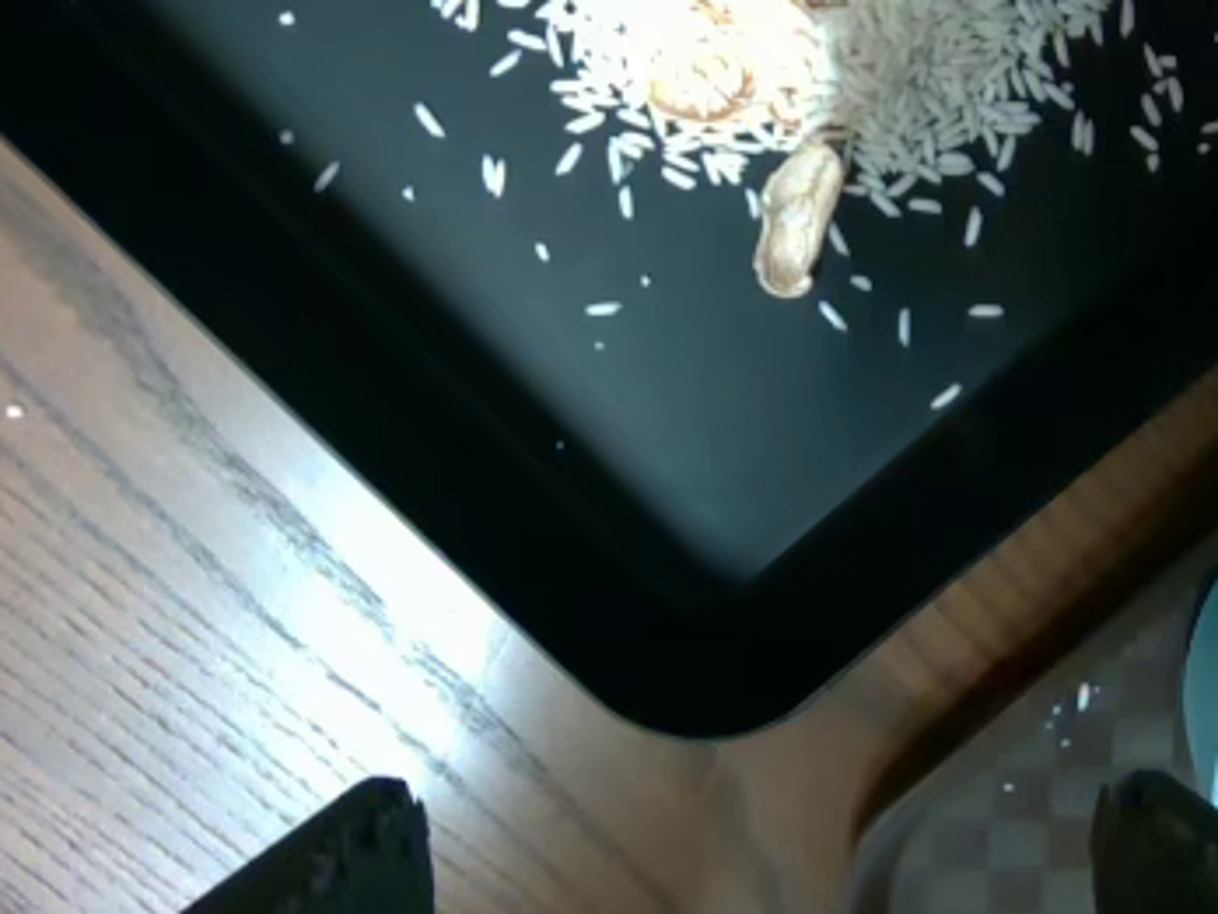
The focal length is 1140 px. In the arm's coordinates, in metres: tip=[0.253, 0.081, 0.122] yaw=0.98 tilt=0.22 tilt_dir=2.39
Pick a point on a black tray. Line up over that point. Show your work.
Black tray: at (701, 495)
Spot straight below the gripper: (726, 443)
Offset right in the picture ≈ -0.005 m
Offset up in the picture ≈ -0.011 m
Picture right, in the arm's axes = (cos(yaw), sin(yaw)) = (cos(0.98), sin(0.98)) = (0.557, 0.830)
Picture up, in the arm's axes = (-sin(yaw), cos(yaw)) = (-0.830, 0.557)
Move = offset right × picture right + offset up × picture up = -0.005 × (0.557, 0.830) + (-0.011) × (-0.830, 0.557) = (0.006, -0.010) m
New position = tip + move = (0.253, 0.081) + (0.006, -0.010) = (0.259, 0.071) m
Length of the move = √(0.006² + (-0.010)²) = 0.012 m
Already lined up (within 0.02 m)? 0.012 < 0.02, so yes
